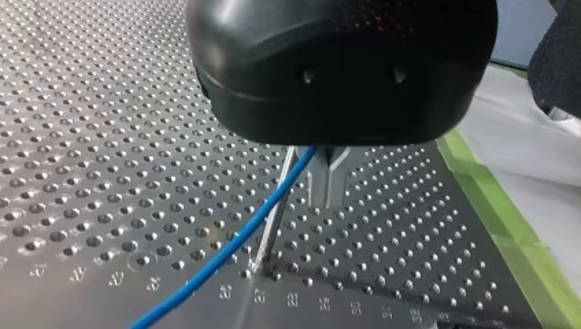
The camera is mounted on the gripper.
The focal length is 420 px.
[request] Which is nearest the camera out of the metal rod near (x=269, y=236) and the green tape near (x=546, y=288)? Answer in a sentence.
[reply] That would be the metal rod.
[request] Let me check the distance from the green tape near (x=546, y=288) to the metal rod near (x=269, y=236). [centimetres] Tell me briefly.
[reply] Roughly 22.1 cm in a straight line.
